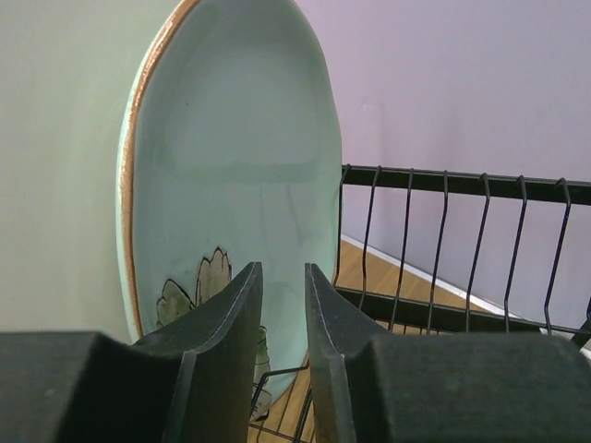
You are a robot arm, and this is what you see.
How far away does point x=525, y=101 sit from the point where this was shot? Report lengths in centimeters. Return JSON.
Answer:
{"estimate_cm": 33.4}
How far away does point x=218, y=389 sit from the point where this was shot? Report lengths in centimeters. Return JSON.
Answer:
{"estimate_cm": 7.6}
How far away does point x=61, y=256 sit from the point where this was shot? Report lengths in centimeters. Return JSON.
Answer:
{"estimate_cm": 10.3}
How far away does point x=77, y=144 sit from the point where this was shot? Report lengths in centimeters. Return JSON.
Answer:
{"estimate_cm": 10.5}
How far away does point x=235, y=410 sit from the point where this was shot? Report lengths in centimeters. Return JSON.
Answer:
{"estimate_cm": 9.4}
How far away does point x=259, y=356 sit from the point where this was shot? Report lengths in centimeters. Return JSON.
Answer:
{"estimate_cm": 18.1}
